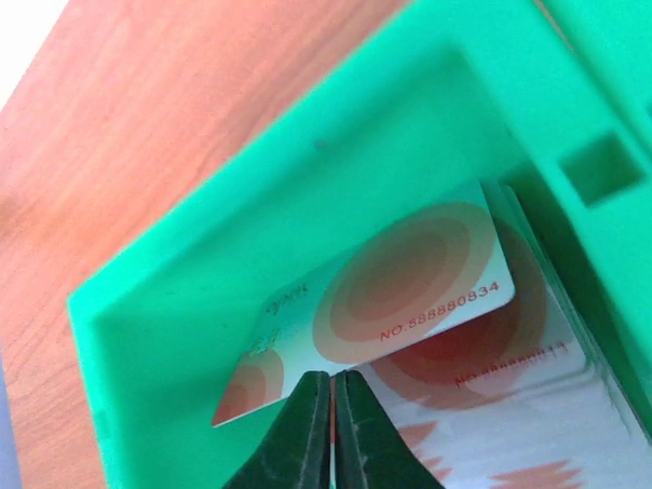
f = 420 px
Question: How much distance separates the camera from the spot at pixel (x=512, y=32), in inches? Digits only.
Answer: 2.2

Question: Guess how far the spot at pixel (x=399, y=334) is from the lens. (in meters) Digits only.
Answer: 0.104

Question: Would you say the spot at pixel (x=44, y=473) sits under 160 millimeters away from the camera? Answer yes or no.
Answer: no

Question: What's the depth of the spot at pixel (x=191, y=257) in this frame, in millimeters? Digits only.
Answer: 98

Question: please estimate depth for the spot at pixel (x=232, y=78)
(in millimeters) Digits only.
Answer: 192

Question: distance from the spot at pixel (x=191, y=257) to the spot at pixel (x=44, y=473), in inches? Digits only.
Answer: 10.7

